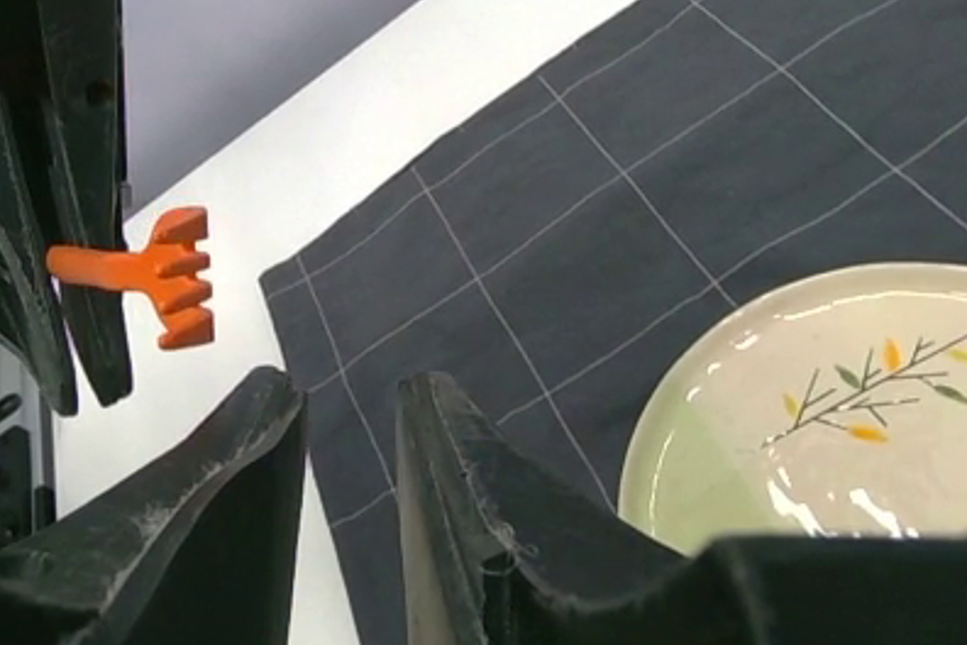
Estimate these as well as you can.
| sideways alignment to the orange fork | 31 mm left |
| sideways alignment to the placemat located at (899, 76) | 263 mm right |
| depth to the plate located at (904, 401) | 379 mm |
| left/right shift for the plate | 217 mm right |
